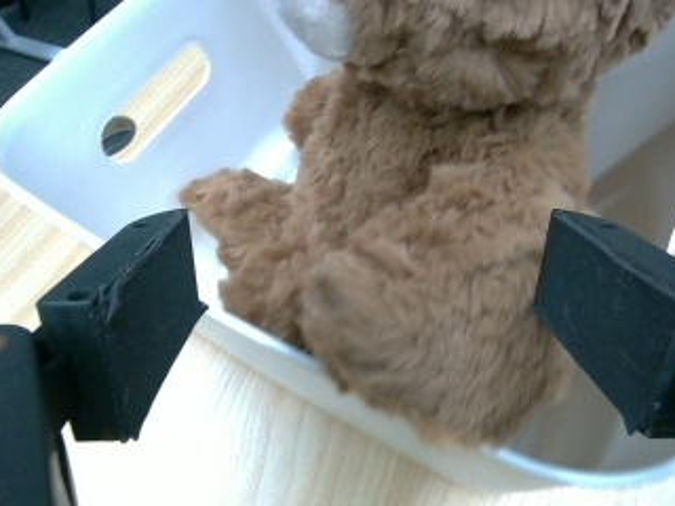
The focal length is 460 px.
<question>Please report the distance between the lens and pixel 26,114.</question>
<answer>19.4 centimetres</answer>
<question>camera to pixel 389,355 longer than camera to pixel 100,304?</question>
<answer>yes</answer>
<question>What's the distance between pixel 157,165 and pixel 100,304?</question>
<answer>21.6 centimetres</answer>
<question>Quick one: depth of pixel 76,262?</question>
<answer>32.8 centimetres</answer>
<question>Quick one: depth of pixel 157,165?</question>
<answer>26.4 centimetres</answer>
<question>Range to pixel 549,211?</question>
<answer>11.7 centimetres</answer>
